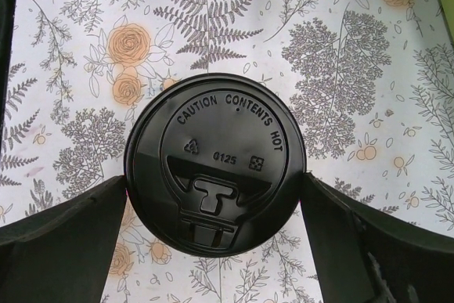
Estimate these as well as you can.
(1) Edge to edge, how wide is the lid at (x=216, y=153)? Measure in m. A rough figure will do.
Solution: Around 0.08 m across.
